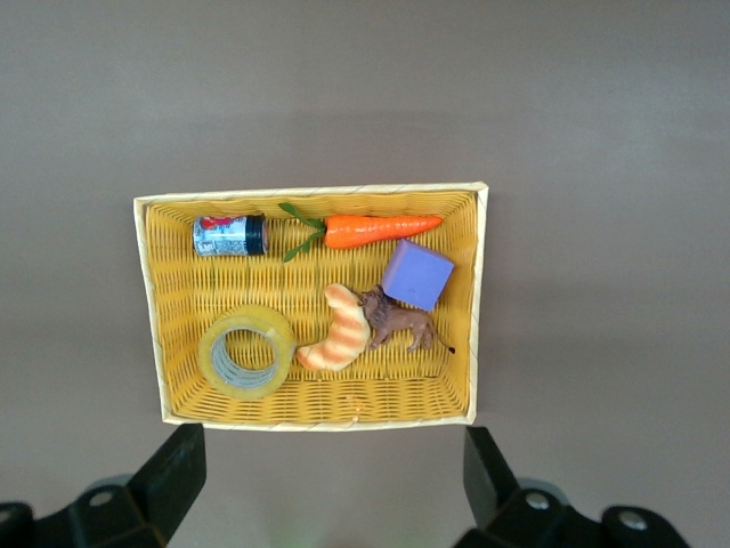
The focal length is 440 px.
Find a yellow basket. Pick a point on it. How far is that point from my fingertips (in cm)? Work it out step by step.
Where the fingertips would meet: at (338, 436), depth: about 16.4 cm
Yellow basket: at (394, 387), depth: about 58.1 cm
Forward = object depth - fingertip depth = 58.1 - 16.4 = 41.7 cm
Right of the fingertips: about 4.5 cm
Down from the fingertips: about 8.7 cm
Distance = sqrt(forward^2 + right^2 + down^2) = sqrt(41.7^2 + 4.5^2 + 8.7^2) = 42.8 cm
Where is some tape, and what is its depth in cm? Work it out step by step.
Location: (240, 383)
Opposite edges: (214, 387), (283, 317)
Size in pixels = sqrt((283 - 214)^2 + (387 - 317)^2) = 98 px
True size: about 12.1 cm
Depth = focal length * true size / size in pixels = 440 * 12.1 / 98 = 54.3 cm
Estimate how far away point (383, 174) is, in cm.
54.0
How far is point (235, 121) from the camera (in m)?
0.526
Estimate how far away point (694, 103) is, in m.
0.525
